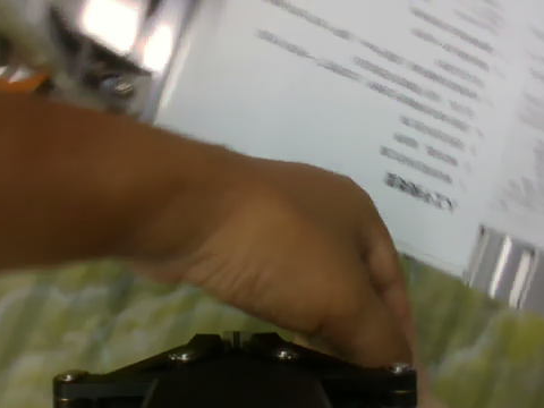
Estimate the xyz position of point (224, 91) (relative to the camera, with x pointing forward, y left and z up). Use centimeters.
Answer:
(30.2, 2.8, 6.7)

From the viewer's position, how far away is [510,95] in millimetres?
343

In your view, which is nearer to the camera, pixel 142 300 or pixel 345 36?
pixel 142 300

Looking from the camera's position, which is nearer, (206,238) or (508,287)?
(206,238)

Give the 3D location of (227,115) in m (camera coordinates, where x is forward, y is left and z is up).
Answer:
(0.302, 0.027, 0.053)

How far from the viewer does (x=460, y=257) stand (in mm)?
336

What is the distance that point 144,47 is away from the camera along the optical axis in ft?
0.960

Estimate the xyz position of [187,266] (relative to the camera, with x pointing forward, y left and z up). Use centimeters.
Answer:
(15.0, 2.5, -1.9)

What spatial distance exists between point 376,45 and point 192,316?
20.1 cm

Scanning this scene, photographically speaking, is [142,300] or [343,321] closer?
[343,321]

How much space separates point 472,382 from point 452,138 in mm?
156

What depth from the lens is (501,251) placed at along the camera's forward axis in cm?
34.3

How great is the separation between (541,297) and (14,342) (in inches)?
12.88

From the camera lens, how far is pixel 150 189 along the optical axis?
5.27 inches

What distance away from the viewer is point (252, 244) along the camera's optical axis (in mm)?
147

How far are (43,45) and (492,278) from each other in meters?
0.295

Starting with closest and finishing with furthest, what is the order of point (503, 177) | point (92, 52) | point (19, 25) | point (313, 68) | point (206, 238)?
point (206, 238) < point (19, 25) < point (92, 52) < point (313, 68) < point (503, 177)

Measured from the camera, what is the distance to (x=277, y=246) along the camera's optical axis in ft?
0.489

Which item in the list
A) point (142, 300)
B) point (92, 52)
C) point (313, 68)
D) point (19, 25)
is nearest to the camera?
point (19, 25)

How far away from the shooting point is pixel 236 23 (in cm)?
30.3

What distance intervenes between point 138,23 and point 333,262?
207 millimetres

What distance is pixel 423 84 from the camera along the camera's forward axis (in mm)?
330

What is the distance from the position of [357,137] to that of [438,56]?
0.076 m
